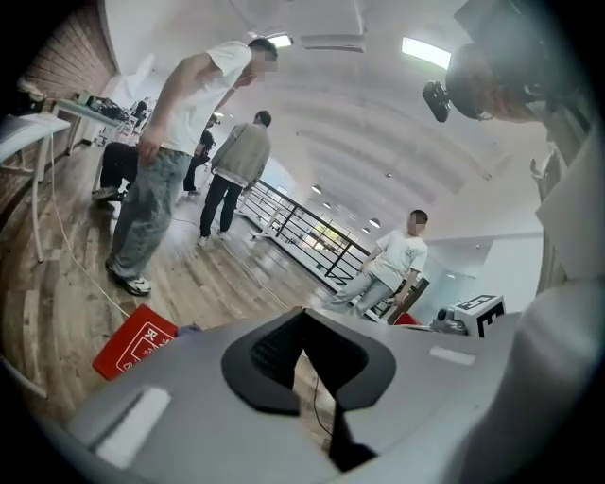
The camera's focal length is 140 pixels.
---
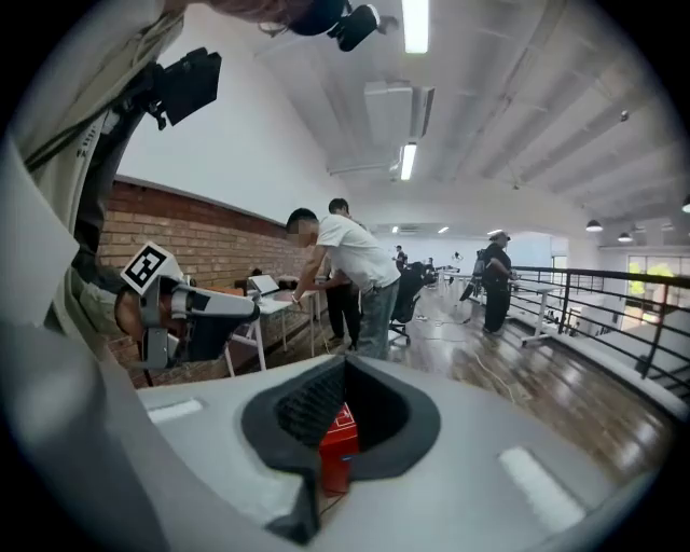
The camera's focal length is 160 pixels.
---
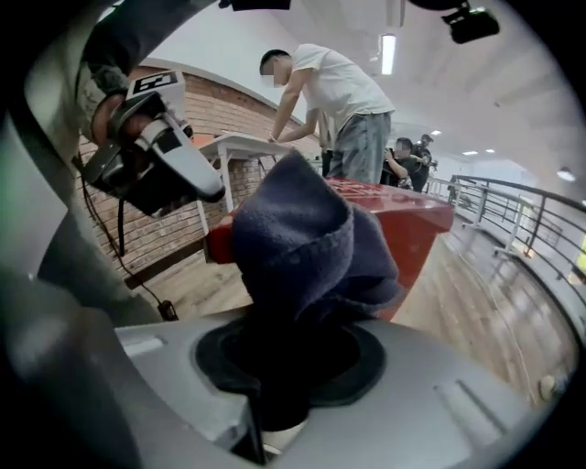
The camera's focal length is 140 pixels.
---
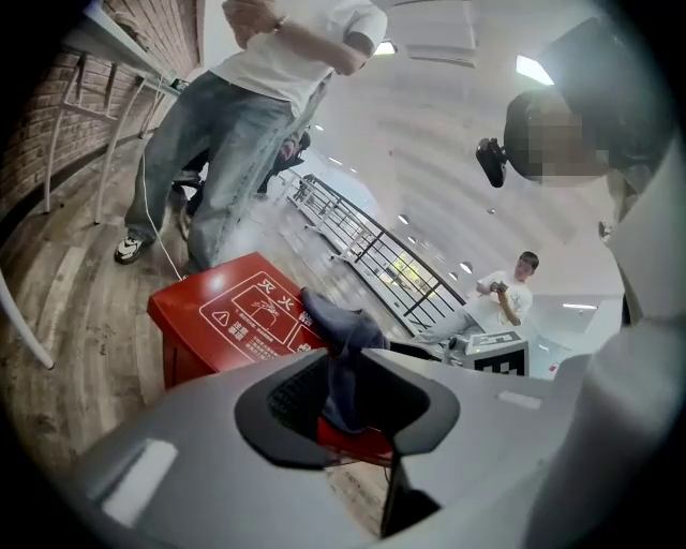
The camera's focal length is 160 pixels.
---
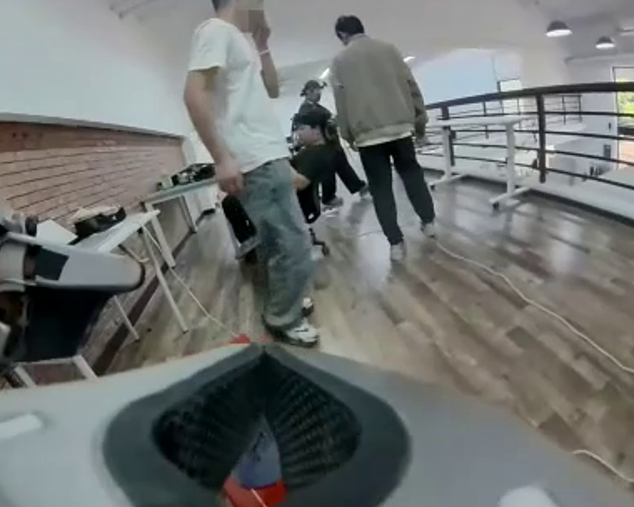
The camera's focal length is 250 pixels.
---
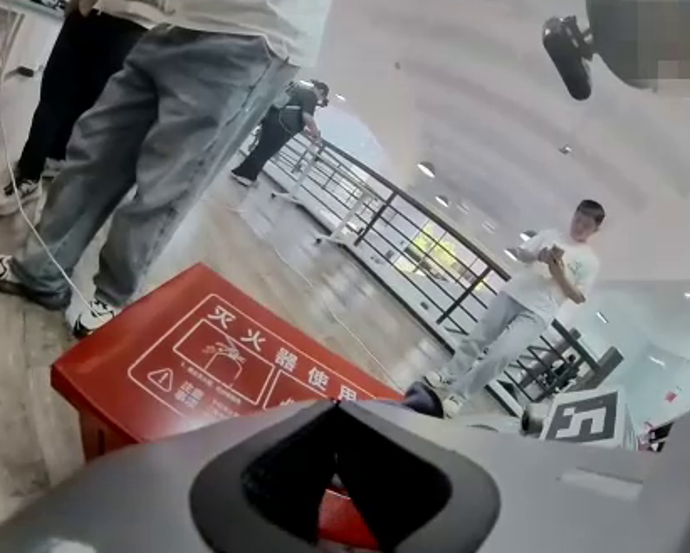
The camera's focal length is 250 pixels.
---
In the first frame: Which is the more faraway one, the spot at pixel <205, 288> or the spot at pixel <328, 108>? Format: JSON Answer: {"answer": "spot at pixel <328, 108>"}
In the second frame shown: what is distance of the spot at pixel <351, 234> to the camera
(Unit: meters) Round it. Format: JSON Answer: {"answer_m": 0.9}
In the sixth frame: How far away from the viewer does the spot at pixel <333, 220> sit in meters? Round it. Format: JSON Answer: {"answer_m": 3.4}
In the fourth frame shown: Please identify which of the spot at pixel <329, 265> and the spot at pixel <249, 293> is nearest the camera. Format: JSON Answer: {"answer": "spot at pixel <249, 293>"}
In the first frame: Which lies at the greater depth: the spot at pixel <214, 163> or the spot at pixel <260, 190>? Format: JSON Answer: {"answer": "spot at pixel <260, 190>"}
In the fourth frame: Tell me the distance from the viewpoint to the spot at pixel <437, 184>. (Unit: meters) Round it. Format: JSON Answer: {"answer_m": 3.5}
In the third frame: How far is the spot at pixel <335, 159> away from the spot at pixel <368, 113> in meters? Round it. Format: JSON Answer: {"answer_m": 0.3}
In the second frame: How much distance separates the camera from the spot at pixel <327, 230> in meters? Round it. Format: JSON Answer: {"answer_m": 0.9}
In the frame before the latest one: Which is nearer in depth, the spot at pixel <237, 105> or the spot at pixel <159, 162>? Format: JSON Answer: {"answer": "spot at pixel <237, 105>"}
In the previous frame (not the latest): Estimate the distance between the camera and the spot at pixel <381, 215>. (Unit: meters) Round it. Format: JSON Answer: {"answer_m": 1.7}
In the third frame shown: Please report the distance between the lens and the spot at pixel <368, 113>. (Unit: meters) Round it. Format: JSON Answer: {"answer_m": 0.4}
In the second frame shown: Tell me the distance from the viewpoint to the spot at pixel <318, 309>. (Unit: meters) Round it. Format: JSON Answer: {"answer_m": 2.8}
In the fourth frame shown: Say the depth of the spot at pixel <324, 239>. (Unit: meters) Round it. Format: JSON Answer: {"answer_m": 3.4}
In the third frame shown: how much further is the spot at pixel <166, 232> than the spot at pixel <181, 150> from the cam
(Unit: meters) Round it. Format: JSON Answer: {"answer_m": 0.7}
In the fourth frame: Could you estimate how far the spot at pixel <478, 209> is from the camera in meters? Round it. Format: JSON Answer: {"answer_m": 3.2}
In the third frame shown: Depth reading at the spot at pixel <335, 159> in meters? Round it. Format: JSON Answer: {"answer_m": 0.8}
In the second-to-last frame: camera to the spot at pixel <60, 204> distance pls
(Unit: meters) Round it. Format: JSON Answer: {"answer_m": 1.0}
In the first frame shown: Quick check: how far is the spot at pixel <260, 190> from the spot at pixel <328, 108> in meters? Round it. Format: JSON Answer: {"answer_m": 2.7}
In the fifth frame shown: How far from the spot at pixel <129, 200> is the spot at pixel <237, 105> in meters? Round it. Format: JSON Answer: {"answer_m": 1.7}
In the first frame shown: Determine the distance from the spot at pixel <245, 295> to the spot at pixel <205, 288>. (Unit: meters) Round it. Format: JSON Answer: {"answer_m": 0.4}
